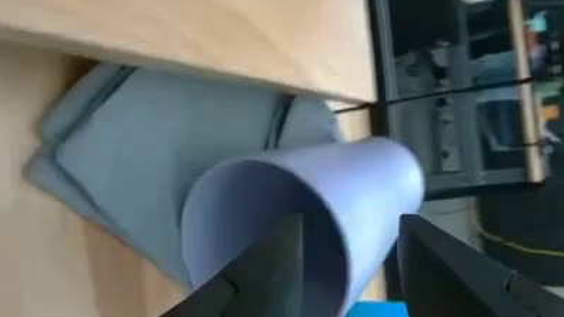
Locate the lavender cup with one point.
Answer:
[310, 226]

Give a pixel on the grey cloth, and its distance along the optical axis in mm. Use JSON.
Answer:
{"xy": [132, 157], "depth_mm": 180}

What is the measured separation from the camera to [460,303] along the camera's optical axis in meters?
0.07

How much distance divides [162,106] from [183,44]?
41 mm

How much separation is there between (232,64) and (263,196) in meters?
0.07

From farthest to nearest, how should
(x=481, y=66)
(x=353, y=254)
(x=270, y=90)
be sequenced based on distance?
1. (x=481, y=66)
2. (x=270, y=90)
3. (x=353, y=254)

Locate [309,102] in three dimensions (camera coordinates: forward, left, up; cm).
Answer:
(27.0, -1.6, 3.3)

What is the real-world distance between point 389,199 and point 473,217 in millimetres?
2690

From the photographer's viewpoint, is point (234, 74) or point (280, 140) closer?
point (234, 74)

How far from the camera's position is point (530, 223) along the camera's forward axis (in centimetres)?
250.2

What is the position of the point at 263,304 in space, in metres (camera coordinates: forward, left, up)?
(0.067, 0.003, -0.021)

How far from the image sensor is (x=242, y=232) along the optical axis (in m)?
0.21

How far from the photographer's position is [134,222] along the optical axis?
0.18 m

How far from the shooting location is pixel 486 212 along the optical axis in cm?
261.8

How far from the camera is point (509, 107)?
2296mm

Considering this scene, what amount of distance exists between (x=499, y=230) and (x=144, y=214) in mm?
2760

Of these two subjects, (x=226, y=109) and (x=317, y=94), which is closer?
(x=226, y=109)

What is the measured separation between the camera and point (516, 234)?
2.54 metres

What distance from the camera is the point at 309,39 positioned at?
236mm
